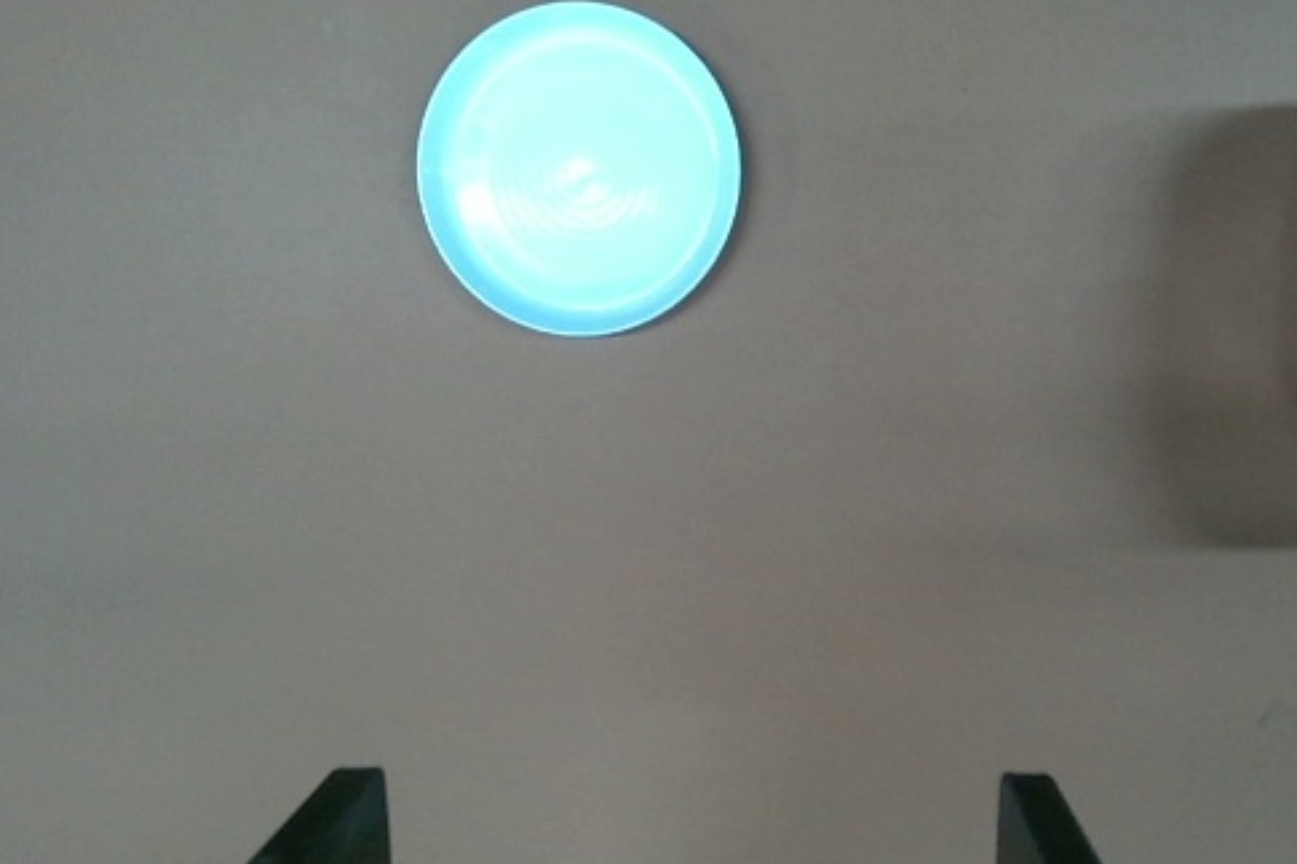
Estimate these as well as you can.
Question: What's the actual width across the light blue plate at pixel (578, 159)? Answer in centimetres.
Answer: 18.3

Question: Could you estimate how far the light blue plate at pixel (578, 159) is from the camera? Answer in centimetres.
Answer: 59.4

